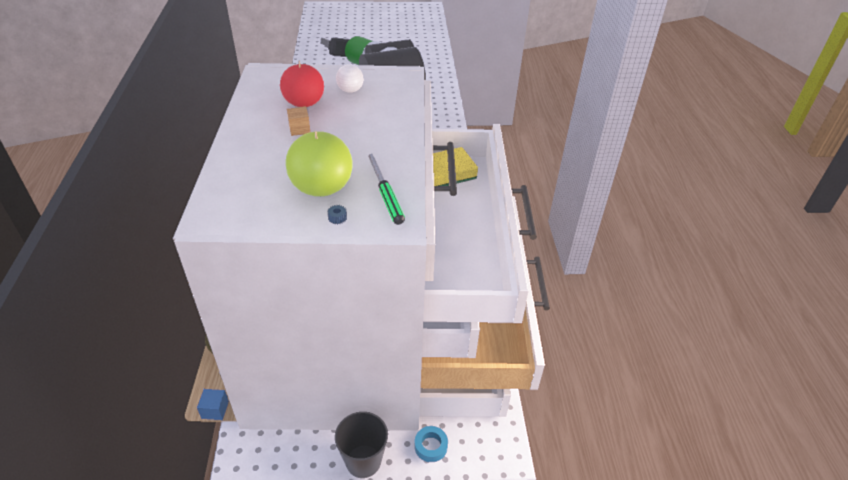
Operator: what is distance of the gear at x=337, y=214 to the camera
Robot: roughly 75.2 cm
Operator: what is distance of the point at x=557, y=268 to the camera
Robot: roughly 257.0 cm
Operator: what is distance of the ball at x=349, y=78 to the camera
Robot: roughly 95.3 cm
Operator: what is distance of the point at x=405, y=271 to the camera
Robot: roughly 76.5 cm
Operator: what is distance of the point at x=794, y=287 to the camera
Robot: roughly 252.9 cm
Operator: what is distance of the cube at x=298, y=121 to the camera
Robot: roughly 87.9 cm
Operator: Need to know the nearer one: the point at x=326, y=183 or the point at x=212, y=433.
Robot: the point at x=326, y=183
